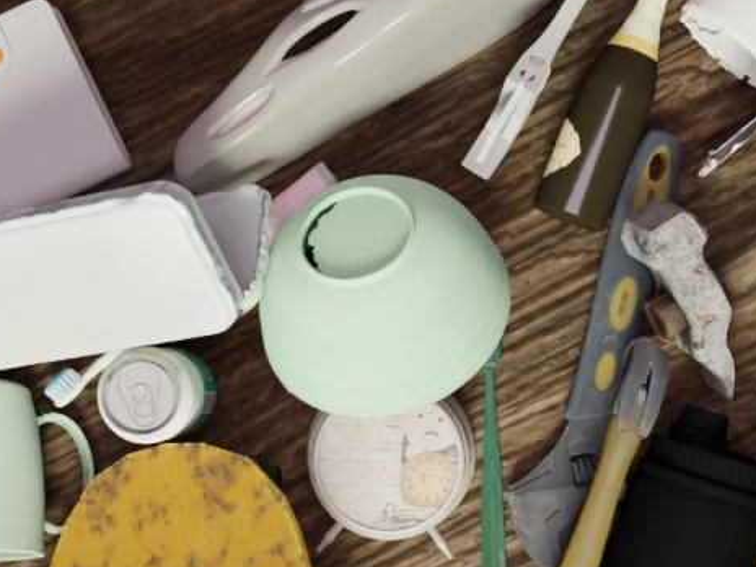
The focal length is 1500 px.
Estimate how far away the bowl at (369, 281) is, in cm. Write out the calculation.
Opposite edges: (260, 297), (511, 295)
Physical size across the line of sight ~ 14.3 cm
Apparent size = sqrt((511 - 260)**2 + (297 - 295)**2) = 251 px
Distance = focal length * physical size / apparent size = 1500 * 14.3 / 251 = 85.5 cm
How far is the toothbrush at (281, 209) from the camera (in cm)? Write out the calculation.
Opposite edges: (49, 400), (327, 168)
Physical size across the line of sight ~ 22.1 cm
Apparent size = sqrt((327 - 49)**2 + (400 - 168)**2) = 362 px
Distance = focal length * physical size / apparent size = 1500 * 22.1 / 362 = 91.6 cm
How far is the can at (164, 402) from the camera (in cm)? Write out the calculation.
Opposite edges: (96, 396), (216, 396)
Physical size across the line of sight ~ 7.0 cm
Apparent size = 216 - 96 = 120 px
Distance = focal length * physical size / apparent size = 1500 * 7.0 / 120 = 87.5 cm
